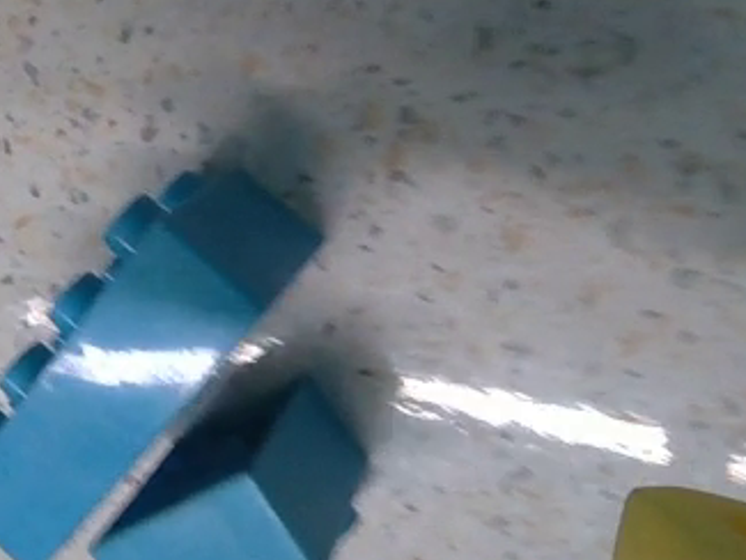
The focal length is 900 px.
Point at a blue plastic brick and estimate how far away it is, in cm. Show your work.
Pixel: (210, 249)
Edge pixels: (53, 308), (185, 411)
Apparent span = √((185 − 53)² + (411 − 308)²) = 167 px
Real span ≈ 2.4 cm
Distance = focal length × real span ÷ apparent span = 900 × 2.4 ÷ 167 = 12.9 cm
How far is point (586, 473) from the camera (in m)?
0.139
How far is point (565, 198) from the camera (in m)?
0.130
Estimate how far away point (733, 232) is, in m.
0.124
